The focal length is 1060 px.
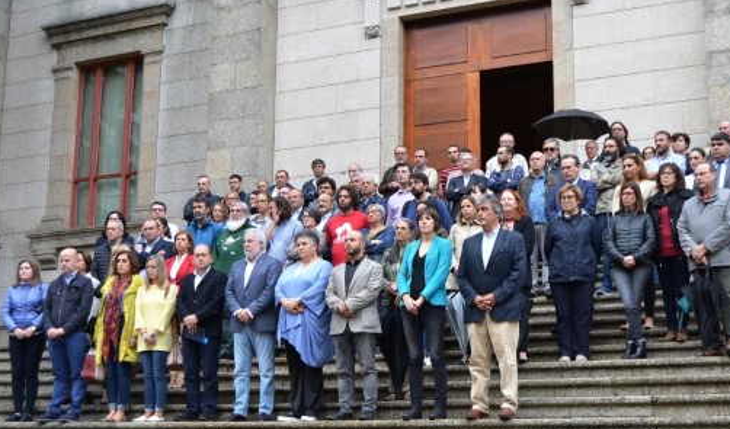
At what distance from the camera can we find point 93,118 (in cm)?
1827

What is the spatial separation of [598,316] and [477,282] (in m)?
2.18

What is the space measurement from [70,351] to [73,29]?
879 cm

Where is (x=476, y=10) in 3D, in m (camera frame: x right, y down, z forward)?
(1.66, -3.04, 15.86)

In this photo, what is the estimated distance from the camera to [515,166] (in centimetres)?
1238

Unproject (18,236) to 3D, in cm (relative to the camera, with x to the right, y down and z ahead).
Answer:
(-585, 37, 1812)

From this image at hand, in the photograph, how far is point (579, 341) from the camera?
957 centimetres

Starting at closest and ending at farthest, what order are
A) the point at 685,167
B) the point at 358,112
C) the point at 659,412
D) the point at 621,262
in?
the point at 659,412
the point at 621,262
the point at 685,167
the point at 358,112

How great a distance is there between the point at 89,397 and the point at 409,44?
754 centimetres

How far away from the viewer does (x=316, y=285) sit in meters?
9.87

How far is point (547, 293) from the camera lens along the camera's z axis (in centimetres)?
1145

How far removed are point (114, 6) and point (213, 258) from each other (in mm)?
8067

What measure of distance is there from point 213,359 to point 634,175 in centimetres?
450

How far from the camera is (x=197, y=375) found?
1030 centimetres

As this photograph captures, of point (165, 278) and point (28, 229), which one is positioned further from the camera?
point (28, 229)

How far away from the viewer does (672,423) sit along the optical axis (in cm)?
764

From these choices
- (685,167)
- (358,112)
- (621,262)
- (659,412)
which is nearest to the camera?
(659,412)

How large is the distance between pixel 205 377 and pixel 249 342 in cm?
55

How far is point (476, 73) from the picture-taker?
15774mm

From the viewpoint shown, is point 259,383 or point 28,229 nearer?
point 259,383

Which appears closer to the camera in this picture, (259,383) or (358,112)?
(259,383)

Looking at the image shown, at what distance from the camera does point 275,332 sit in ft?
33.4

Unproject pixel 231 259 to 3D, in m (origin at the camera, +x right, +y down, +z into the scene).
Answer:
(-1.47, 0.50, 11.79)
